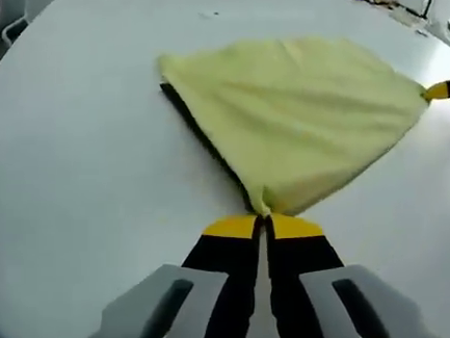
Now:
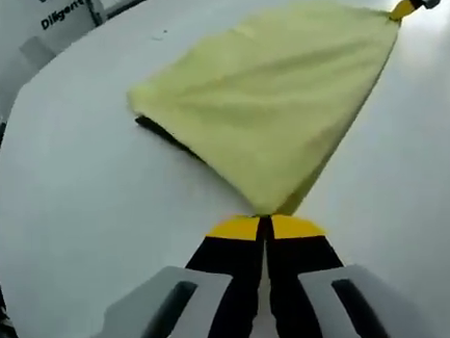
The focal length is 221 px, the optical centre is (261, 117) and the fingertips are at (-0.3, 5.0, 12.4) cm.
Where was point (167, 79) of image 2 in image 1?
[202, 62]
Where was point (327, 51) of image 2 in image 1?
[357, 102]
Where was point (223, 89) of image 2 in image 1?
[252, 96]
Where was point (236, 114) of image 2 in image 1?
[258, 127]
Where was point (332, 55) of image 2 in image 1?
[359, 107]
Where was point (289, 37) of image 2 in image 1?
[327, 75]
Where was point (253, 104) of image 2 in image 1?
[276, 124]
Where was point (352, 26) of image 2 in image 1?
[386, 88]
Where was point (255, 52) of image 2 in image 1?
[292, 74]
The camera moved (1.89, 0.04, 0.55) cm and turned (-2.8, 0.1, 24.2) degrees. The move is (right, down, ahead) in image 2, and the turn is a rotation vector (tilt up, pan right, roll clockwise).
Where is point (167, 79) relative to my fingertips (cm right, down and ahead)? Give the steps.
Same point in image 1: (202, 62)
Lens distortion: too large to triangulate
Depth by eye ≈ 23.4 cm
Right of the camera ≈ -10.6 cm
Down from the camera ≈ -4.3 cm
Offset = (right, down, depth) - fingertips = (-10.6, -4.3, 23.4) - (-0.3, 5.0, 12.4) = (-10.3, -9.3, 11.0) cm
Between the fingers? no
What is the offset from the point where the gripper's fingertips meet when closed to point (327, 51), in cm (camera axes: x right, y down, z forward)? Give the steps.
Same point in image 1: (357, 102)
Lens distortion: too large to triangulate
Depth by eye ≈ 22.6 cm
Right of the camera ≈ 7.3 cm
Down from the camera ≈ -7.2 cm
Offset = (right, down, depth) - fingertips = (7.3, -7.2, 22.6) - (-0.3, 5.0, 12.4) = (7.6, -12.2, 10.2) cm
Between the fingers? no
